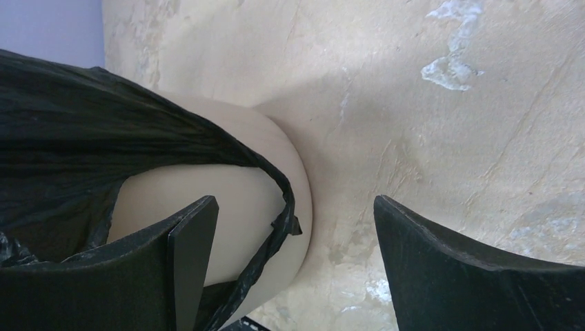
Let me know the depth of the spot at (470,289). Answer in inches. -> 2.6 in.
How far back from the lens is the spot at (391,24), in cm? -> 21.5 cm.
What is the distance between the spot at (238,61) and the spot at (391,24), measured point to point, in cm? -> 18.6 cm.
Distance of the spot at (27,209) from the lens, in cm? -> 12.2 cm.
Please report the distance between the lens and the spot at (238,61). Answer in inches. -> 13.4 in.
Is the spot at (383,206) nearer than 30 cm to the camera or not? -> Yes.
